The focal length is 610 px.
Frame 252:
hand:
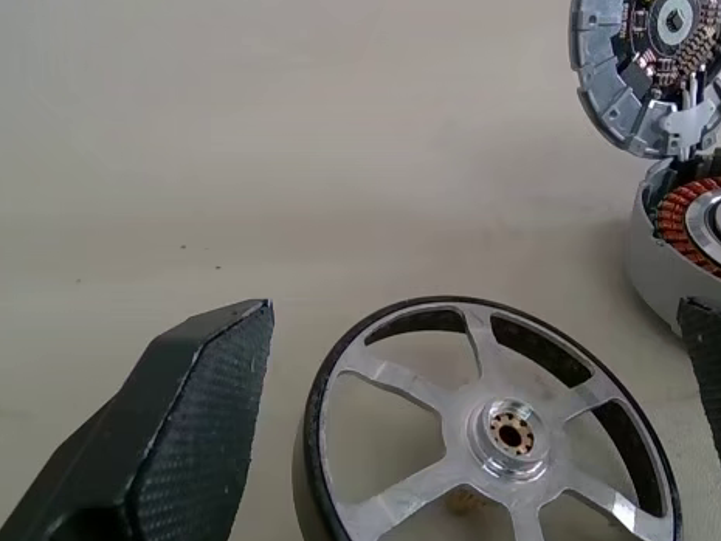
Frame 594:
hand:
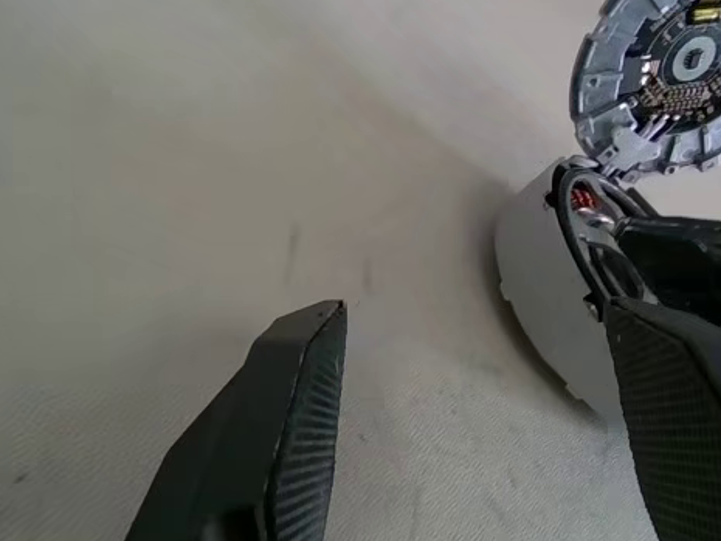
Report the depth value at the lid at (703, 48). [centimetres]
Its depth is about 18.6 cm.

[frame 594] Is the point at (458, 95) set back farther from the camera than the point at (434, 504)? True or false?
true

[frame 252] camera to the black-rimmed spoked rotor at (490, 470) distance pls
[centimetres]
Somewhere near 11.6 cm.

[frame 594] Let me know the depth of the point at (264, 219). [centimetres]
14.1 cm or so.

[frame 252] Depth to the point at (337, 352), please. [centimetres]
Estimated at 13.3 cm.

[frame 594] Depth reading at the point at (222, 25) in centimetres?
It's 17.2 cm away.

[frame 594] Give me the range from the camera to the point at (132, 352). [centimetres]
Looks like 10.5 cm.

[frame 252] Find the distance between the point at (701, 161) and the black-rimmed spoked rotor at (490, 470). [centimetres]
About 15.5 cm apart.

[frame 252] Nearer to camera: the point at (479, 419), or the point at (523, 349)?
It's the point at (479, 419).

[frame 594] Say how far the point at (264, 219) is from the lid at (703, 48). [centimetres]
It's about 15.1 cm.

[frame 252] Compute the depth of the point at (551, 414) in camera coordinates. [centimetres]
The depth is 12.8 cm.

